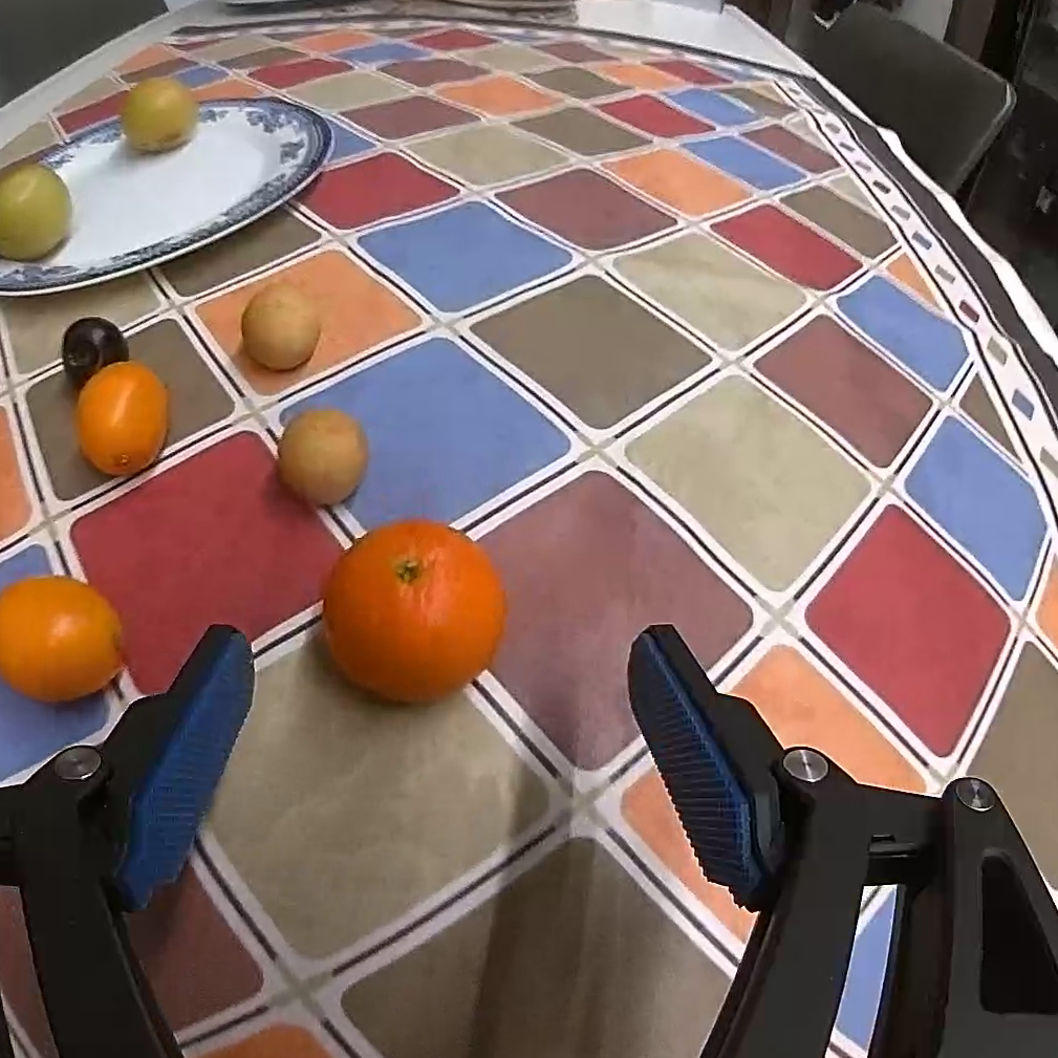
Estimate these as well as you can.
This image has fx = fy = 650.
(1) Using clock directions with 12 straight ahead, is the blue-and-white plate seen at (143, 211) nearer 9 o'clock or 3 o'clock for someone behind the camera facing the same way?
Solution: 9 o'clock
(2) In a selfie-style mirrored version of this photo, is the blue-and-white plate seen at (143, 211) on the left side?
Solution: no
